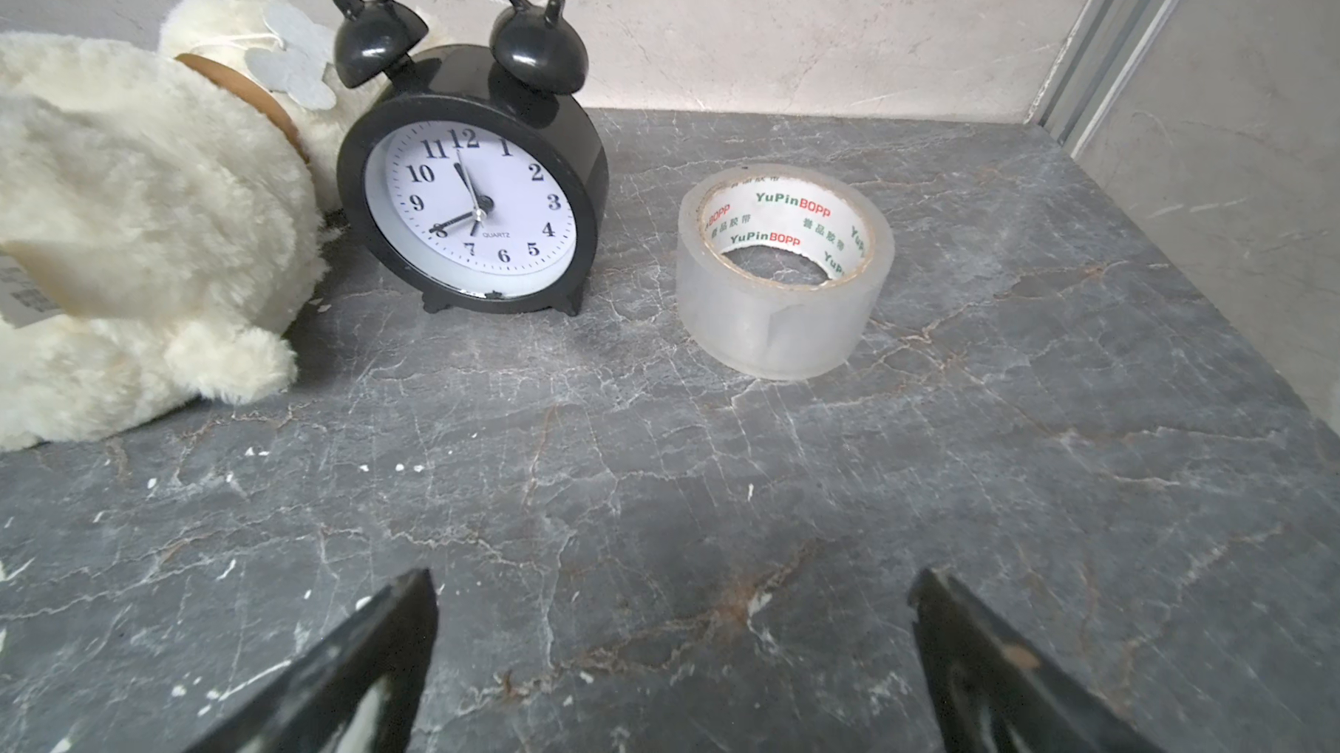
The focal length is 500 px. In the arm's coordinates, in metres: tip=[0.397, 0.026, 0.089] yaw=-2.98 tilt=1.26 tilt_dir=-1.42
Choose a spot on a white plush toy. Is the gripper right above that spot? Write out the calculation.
White plush toy: at (165, 200)
Going straight down, the gripper lands at: (676, 690)
Error right in the picture: about -0.170 m
Error up in the picture: about 0.104 m
Picture right, in the arm's axes = (cos(yaw), sin(yaw)) = (cos(-2.98), sin(-2.98)) = (-0.987, -0.161)
Picture up, in the arm's axes = (-sin(yaw), cos(yaw)) = (0.161, -0.987)
Move = error right * picture right + error up * picture up = -0.170 * (-0.987, -0.161) + 0.104 * (0.161, -0.987) = (0.185, -0.075) m
Target = tip + move = (0.397, 0.026) + (0.185, -0.075) = (0.582, -0.049) m
Distance to move = sqrt(0.185^2 + (-0.075)^2) = 0.200 m
Lined up (within 0.02 m)? 0.200 >= 0.02, so no
